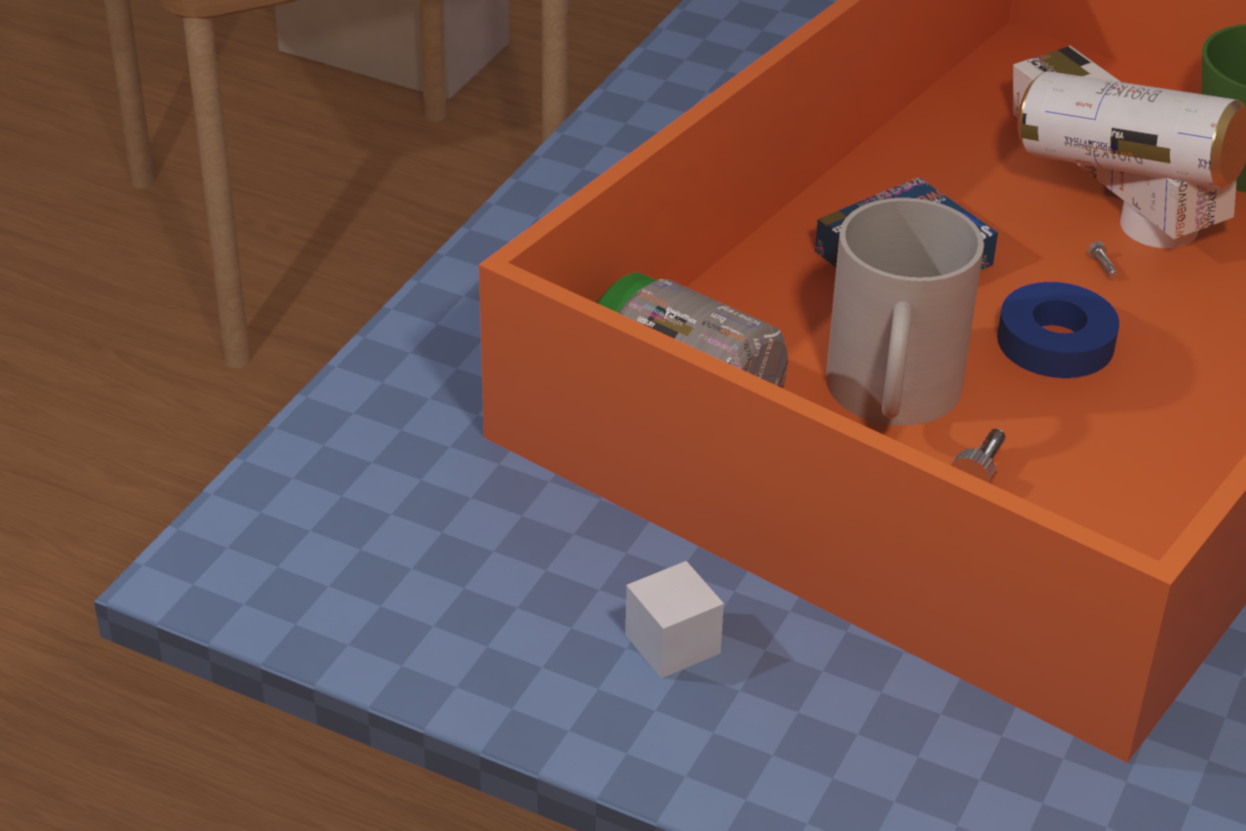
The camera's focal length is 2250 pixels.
As the crow flies, the bolt at column 1100, row 255 to the spot at column 642, row 168 is 0.3 metres.
The photo places the spot at column 1201, row 275 at a depth of 1.4 metres.
The spot at column 1044, row 587 lies at roughly 1.1 metres from the camera.
Relative to the camera, the can at column 1134, row 128 sits at a depth of 1.4 metres.
The distance separating the spot at column 745, row 380 and the spot at column 1099, row 164 is roughly 0.4 metres.
From where the picture was taken, the bolt at column 1100, row 255 is about 1.4 metres away.
From where the picture was taken, the spot at column 1099, row 164 is about 1.4 metres away.
